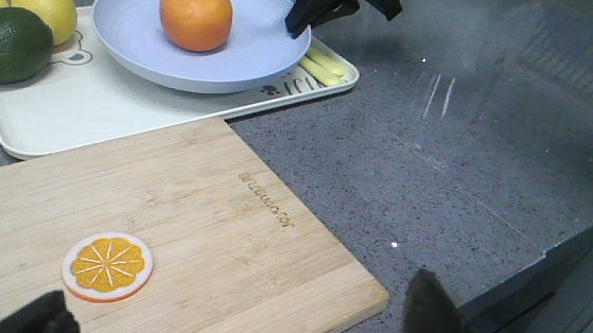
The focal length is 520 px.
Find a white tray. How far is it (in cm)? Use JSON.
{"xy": [87, 101], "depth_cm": 50.0}
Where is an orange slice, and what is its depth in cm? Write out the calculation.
Location: (106, 267)
Edges: (62, 267), (152, 267)
Apparent size = 152 - 62 = 90 px
Actual size ~ 5.6 cm
Distance from the camera = focal length * actual size / apparent size = 520 * 5.6 / 90 = 32.4 cm
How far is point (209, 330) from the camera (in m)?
0.32
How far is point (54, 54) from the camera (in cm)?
55.9
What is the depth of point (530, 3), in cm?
81.1
